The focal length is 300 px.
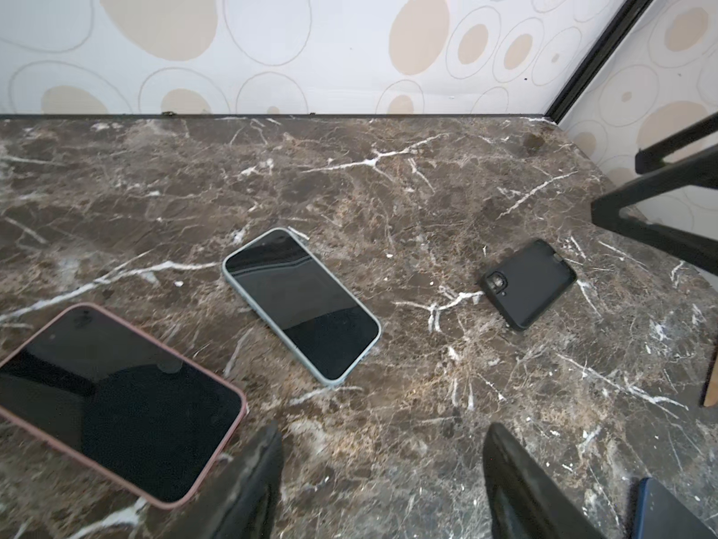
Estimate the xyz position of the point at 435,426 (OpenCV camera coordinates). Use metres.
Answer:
(0.068, 0.128, 0.260)

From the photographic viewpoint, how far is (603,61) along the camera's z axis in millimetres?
587

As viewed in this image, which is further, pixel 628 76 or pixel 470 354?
pixel 628 76

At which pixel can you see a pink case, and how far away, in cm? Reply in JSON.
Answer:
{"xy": [109, 401], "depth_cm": 22.0}

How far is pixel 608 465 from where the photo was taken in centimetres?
27.2

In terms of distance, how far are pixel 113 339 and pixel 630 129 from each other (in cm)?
87.3

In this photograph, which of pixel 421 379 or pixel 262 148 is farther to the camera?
pixel 262 148

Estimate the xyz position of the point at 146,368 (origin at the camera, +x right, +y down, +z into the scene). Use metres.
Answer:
(-0.154, 0.067, 0.234)

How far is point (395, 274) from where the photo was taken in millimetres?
335

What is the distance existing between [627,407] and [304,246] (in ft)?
1.268

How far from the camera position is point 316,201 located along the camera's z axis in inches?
14.41

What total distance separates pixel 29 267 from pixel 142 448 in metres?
0.174

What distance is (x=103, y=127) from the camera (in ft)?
1.160

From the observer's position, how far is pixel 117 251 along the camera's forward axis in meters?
0.285

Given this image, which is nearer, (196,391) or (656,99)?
(196,391)

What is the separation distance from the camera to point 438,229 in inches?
15.22

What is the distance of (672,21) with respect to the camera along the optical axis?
1.619ft

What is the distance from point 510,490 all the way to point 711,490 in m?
0.413
